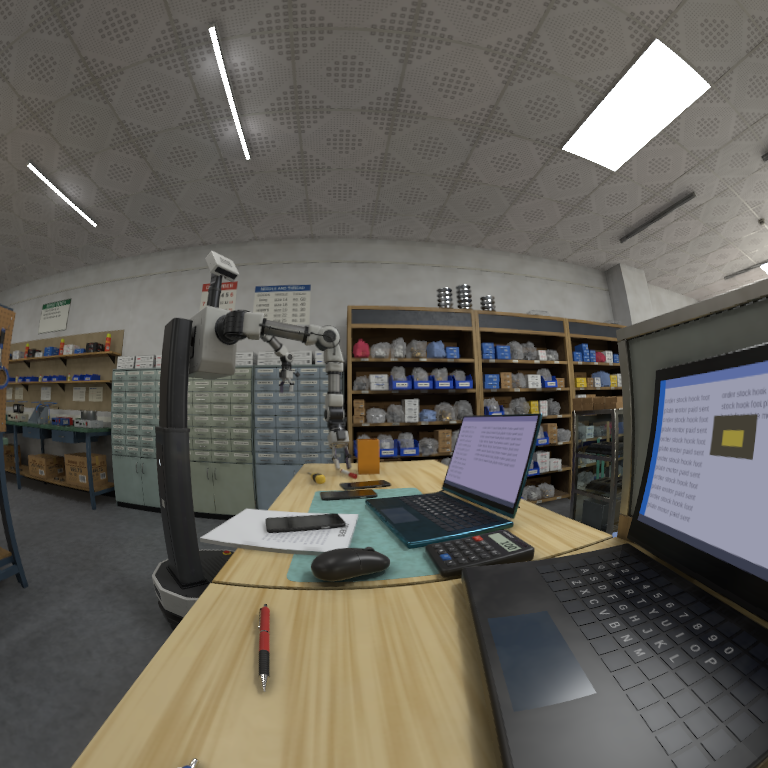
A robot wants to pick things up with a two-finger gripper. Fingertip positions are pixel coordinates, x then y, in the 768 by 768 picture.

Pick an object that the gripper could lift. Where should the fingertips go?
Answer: [[249, 644], [281, 643]]

